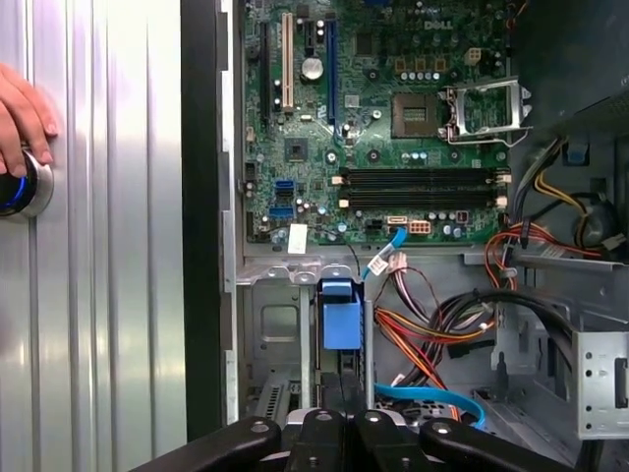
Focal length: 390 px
### Could you figure out which of the spot at column 370, row 441 and the spot at column 255, row 27 is farther away?
The spot at column 255, row 27.

### Could you figure out which of the spot at column 365, row 368 and the spot at column 433, row 56 is farther away?
The spot at column 433, row 56.

### Could you figure out which of the spot at column 260, row 25 and the spot at column 547, row 409 is farther away?
The spot at column 260, row 25.

### Estimate the distance from the camera to the spot at column 269, row 98. [millimetres]
About 354 mm.

### How much is the distance from the spot at column 255, row 27 to the spot at column 365, row 368? [millimetres]
About 313 mm.

### Based on this photo, what's the distance between the spot at column 547, row 409 and the spot at column 260, row 25? [millimetres]
About 407 mm.

### Measure how far the spot at column 370, row 441 and the spot at column 433, row 56 are from each other. [millimetres]
About 353 mm.

